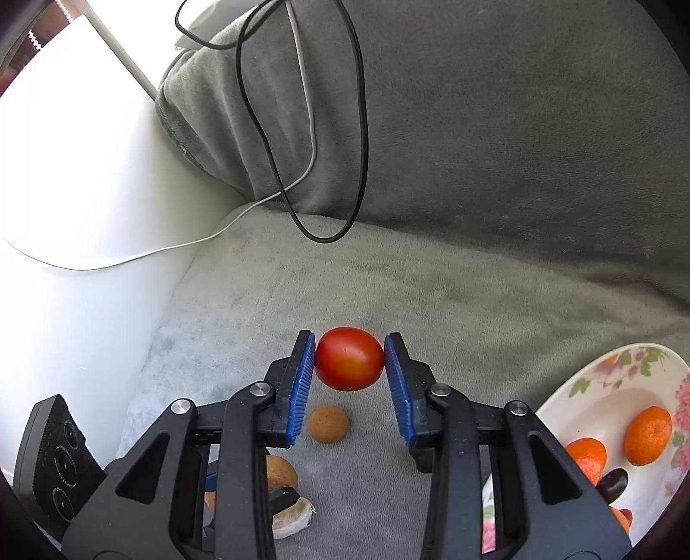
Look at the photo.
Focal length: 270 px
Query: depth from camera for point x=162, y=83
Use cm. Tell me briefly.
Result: Point x=162, y=83 appears at a camera distance of 19.0cm.
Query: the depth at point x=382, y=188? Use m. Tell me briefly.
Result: Seen from the camera, point x=382, y=188 lies at a depth of 0.203m.
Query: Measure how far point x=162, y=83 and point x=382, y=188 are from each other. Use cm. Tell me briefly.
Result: The segment joining point x=162, y=83 and point x=382, y=188 has a length of 28.4cm.
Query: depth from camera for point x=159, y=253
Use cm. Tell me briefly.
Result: The range from the camera to point x=159, y=253 is 27.5cm.
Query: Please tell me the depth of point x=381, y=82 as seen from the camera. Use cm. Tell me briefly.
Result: Point x=381, y=82 is at a depth of 11.7cm.
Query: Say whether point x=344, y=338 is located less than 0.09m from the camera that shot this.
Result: Nope
